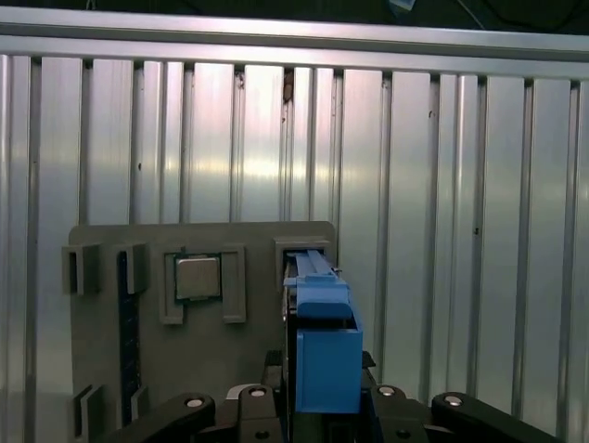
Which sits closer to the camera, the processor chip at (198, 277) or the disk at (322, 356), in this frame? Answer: The disk.
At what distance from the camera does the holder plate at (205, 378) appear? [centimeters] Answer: Around 28.7 centimeters.
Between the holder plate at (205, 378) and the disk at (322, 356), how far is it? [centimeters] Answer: Around 20.4 centimeters.
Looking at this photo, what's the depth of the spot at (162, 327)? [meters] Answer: Around 0.285 meters.
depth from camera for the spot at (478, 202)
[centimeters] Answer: Around 30.8 centimeters.
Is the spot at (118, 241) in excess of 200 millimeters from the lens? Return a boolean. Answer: True
